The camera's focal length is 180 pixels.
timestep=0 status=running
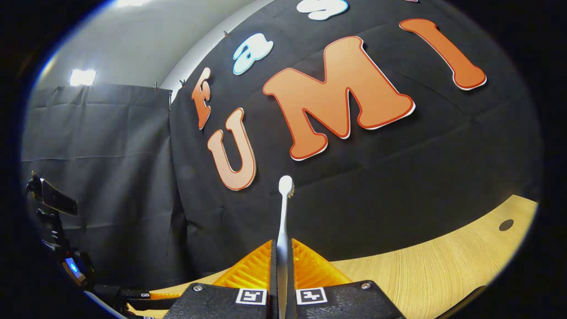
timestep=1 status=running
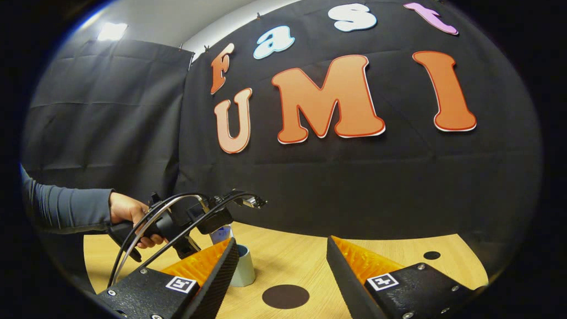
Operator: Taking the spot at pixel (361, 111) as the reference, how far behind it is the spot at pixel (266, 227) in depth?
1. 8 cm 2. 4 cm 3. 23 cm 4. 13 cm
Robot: 3
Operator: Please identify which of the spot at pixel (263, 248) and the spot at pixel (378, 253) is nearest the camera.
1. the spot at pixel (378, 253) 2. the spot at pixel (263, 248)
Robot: 1
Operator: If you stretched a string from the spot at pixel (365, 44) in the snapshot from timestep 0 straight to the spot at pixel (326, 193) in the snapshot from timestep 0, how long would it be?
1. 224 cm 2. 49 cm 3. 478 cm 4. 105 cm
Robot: 2
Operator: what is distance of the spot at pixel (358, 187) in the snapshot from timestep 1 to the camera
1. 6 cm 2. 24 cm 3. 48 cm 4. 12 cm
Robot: 3
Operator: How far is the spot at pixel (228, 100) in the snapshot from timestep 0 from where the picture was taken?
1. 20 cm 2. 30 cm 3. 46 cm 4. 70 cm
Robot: 4
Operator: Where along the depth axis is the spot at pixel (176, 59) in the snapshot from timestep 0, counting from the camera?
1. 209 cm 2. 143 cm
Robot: 2
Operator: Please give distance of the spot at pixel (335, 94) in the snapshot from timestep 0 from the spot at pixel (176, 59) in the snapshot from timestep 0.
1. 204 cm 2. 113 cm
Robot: 1
